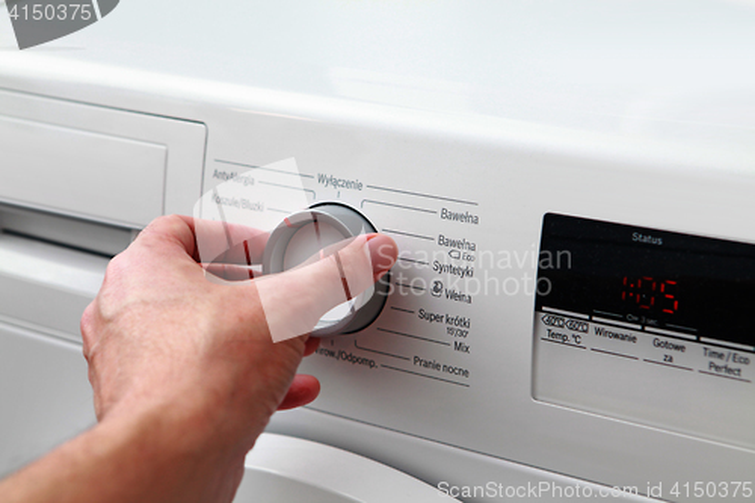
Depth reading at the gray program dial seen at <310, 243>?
29.1 cm.
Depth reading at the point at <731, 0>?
29.6 cm.
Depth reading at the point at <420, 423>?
30.3 cm.
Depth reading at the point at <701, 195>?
25.0 cm.
